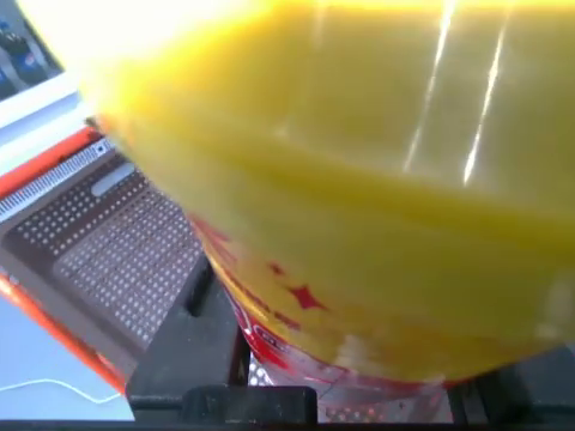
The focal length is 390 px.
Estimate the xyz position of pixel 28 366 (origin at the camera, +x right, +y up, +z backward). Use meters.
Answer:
(-0.725, -0.425, -1.114)

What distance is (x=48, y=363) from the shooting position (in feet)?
3.667

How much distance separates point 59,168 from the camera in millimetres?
521

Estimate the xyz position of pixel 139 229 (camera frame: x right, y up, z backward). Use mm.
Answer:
(-197, -19, -532)

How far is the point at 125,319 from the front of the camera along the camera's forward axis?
45.5 centimetres

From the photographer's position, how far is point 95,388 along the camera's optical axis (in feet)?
3.535

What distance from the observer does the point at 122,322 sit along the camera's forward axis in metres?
0.453

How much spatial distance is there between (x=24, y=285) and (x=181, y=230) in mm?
183

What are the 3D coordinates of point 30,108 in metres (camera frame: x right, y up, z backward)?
(-0.849, 0.355, -1.328)

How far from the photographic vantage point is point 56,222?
505 mm

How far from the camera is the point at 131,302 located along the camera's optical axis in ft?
1.537

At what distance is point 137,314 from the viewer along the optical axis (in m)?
0.459

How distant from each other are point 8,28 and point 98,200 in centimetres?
109.2

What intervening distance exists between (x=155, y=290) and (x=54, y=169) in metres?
0.209

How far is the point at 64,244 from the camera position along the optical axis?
0.512m
